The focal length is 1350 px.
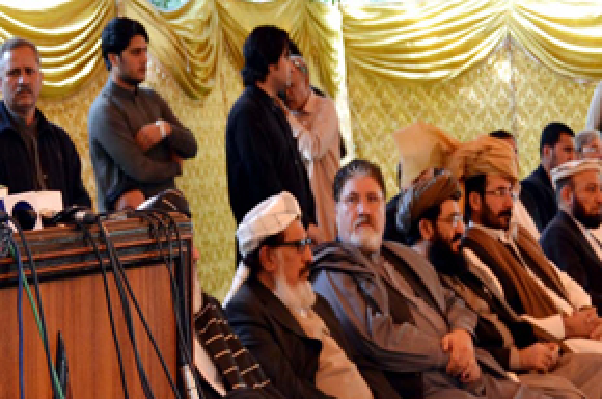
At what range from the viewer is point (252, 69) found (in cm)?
572

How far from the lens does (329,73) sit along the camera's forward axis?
1061cm

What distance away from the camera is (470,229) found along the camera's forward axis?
575cm

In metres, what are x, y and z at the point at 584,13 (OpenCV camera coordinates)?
(2.37, -1.57, 11.49)

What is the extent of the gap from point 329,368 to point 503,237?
1.74m

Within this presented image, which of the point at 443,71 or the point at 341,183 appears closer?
the point at 341,183

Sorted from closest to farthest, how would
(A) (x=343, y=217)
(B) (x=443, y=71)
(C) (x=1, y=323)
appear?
1. (C) (x=1, y=323)
2. (A) (x=343, y=217)
3. (B) (x=443, y=71)

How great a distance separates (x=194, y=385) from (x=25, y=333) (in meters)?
0.45

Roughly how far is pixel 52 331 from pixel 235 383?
6.57 feet

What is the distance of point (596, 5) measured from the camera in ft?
37.6

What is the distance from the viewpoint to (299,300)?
4.25 meters

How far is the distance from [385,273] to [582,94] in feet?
23.5

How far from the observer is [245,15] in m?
9.04

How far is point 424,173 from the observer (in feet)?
17.7

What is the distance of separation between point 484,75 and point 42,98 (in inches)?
220

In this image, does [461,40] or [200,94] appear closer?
[200,94]

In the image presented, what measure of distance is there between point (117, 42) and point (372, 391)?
1930mm

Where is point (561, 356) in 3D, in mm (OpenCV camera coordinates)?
(1000, 601, 5357)

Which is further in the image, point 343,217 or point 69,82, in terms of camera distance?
point 69,82

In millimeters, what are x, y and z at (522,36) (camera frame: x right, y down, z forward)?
(1876, -1391, 11618)

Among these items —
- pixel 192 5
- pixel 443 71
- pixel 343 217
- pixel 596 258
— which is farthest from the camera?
pixel 443 71

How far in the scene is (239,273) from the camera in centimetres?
421

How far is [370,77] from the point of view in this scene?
11368 mm
